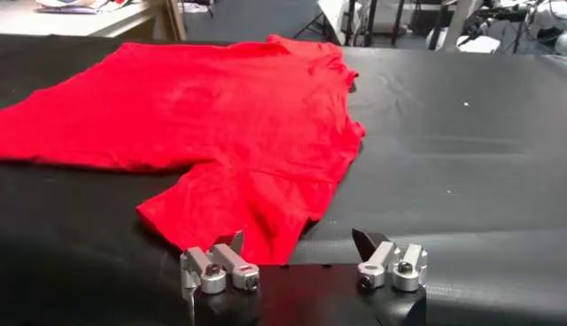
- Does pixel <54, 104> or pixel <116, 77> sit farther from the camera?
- pixel <116, 77>
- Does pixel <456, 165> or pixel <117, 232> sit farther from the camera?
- pixel <456, 165>
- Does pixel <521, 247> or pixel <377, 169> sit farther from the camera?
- pixel <377, 169>
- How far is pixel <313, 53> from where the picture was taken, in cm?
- 55.5 cm
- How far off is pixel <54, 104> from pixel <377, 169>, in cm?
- 43.6 cm
